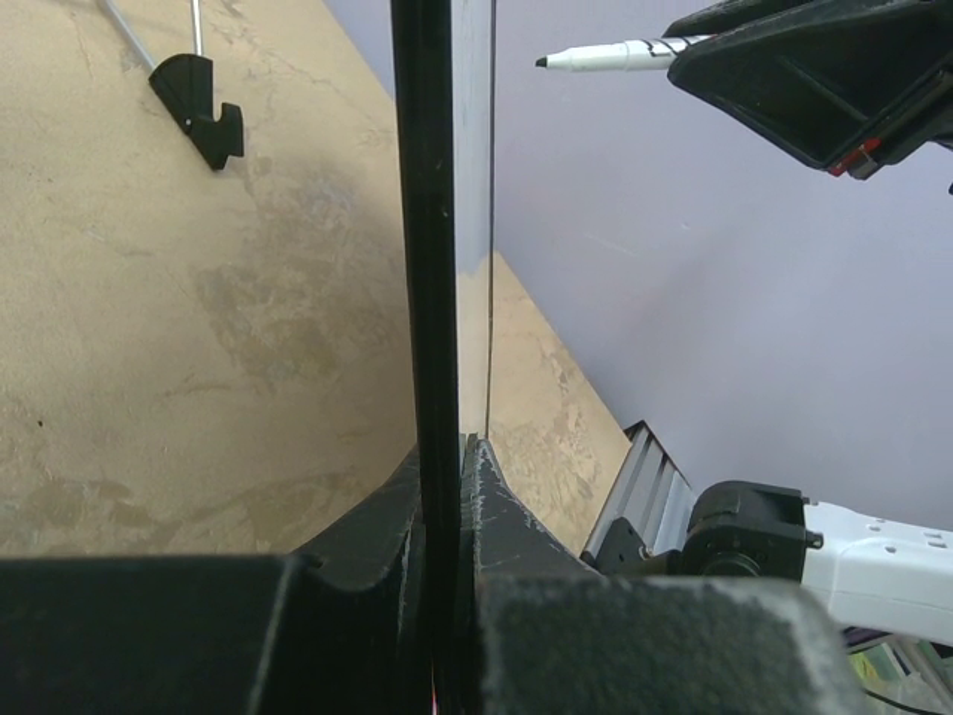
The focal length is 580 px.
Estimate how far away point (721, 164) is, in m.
0.57
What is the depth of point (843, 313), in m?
0.57
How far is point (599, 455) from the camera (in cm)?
56.4
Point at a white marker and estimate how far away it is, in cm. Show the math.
Pixel: (633, 55)
Endpoints: (536, 63), (680, 52)
Span in pixels = √((680 − 536)² + (63 − 52)²) = 144 px
Physical span ≈ 5.3 cm
Distance = focal length × physical span ÷ span in pixels = 580 × 5.3 ÷ 144 = 21.3 cm
